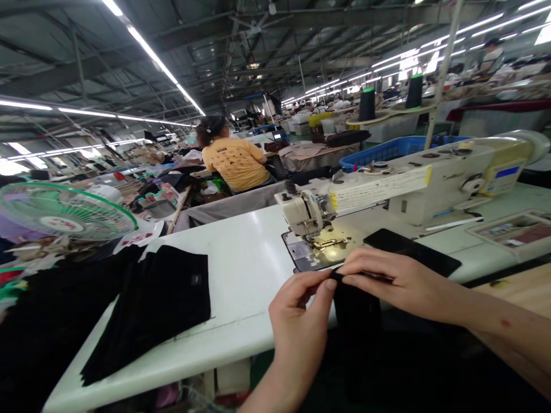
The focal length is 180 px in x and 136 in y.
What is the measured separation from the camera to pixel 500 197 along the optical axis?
453 mm

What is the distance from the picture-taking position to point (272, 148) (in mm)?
1868

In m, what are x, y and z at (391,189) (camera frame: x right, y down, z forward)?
(0.235, -0.046, 0.348)

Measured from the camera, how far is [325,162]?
1563mm

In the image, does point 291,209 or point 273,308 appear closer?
point 273,308

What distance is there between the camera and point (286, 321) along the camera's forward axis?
0.193 metres

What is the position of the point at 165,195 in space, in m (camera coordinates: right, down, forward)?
(-0.701, -0.094, 1.182)

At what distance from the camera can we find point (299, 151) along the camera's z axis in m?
1.521

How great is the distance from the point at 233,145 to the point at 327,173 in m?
0.761

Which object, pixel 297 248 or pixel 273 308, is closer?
pixel 273 308

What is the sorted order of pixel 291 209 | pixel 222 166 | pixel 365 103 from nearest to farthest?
pixel 291 209 → pixel 365 103 → pixel 222 166

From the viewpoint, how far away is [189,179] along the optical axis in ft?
5.145

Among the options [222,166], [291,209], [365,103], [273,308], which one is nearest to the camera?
[273,308]

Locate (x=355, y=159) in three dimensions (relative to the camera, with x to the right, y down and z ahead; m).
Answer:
(0.563, -0.438, 1.227)

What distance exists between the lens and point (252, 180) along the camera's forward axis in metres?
1.531

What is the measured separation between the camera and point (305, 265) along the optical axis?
426 millimetres

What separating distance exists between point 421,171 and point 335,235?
27.8 centimetres

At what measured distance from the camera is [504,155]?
34.7 cm

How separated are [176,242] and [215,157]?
1.020 metres

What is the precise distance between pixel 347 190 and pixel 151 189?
174.9cm

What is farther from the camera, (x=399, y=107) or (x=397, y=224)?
(x=399, y=107)

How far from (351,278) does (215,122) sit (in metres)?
1.476

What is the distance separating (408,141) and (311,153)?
2.474ft
